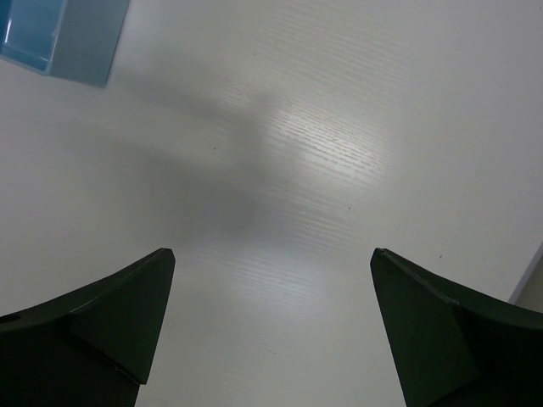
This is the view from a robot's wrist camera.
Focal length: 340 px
[request] How far into the scene is pixel <522, 180>, counting from the camera? Report lengths in centimetres. Tell me briefly.
[reply] It's about 27.9 cm away.
[request] Estimate, in the real 3D scene, the distance from pixel <153, 193> to pixel <457, 178>. Report lengths in centimetres. Tell me briefly.
[reply] I'd say 24.7 cm.
[request] Of pixel <506, 378> and pixel <330, 132>, which sits deeper in the scene? Tell me briefly.
[reply] My answer is pixel <330, 132>.
[request] If you measured from the camera, would pixel <457, 178> or pixel <216, 15> be closer? Tell me briefly.
[reply] That's pixel <216, 15>.
[request] Compute the depth of pixel <153, 193> in camera coordinates. Report lengths in centimetres. Tell me briefly.
[reply] It's about 26.0 cm away.
[request] What's the depth to pixel <111, 353>? Report lengths in centimetres. Tell me briefly.
[reply] It's roughly 9.2 cm from the lens.
[request] Any idea how far pixel <506, 378> is from pixel <111, 353>? Report lengths in centimetres. Tell me briefly.
[reply] About 9.5 cm.
